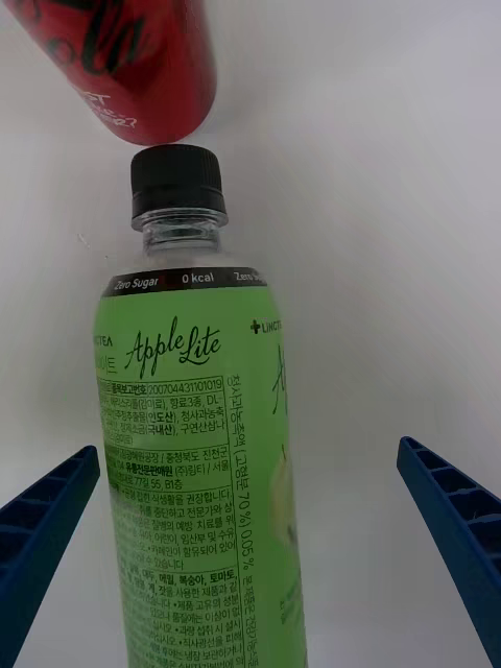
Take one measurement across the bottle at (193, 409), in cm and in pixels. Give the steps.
True span ≈ 5.9 cm
Endpoints: (101, 416), (287, 402)
Apparent span = √((287 - 101)² + (416 - 402)²) = 187 px
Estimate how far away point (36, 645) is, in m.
0.186
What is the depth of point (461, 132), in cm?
16.8
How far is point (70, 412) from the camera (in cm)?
17.8
